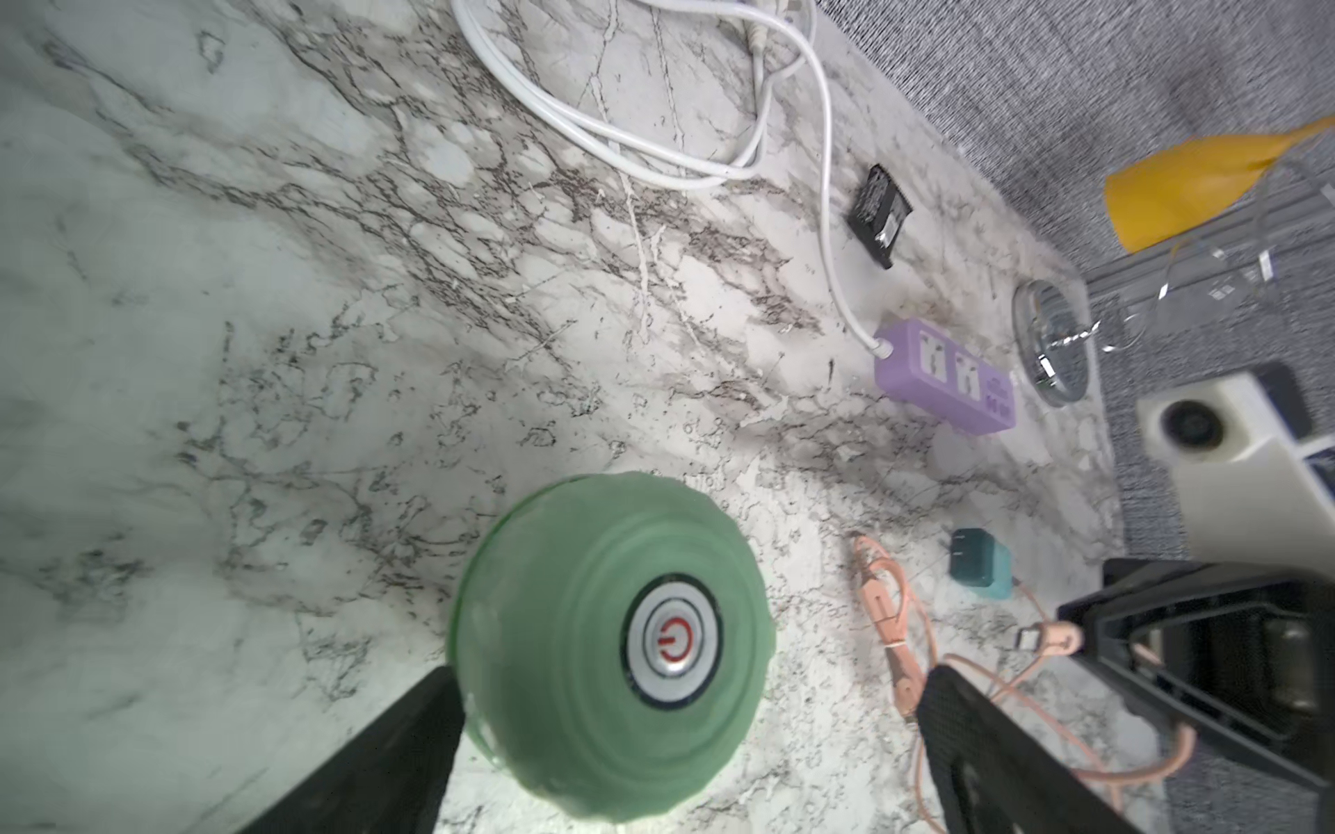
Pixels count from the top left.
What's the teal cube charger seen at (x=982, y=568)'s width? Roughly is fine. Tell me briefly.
Approximately 5 centimetres.

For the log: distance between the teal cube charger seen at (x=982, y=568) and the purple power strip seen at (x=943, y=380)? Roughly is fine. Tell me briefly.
14 centimetres or so.

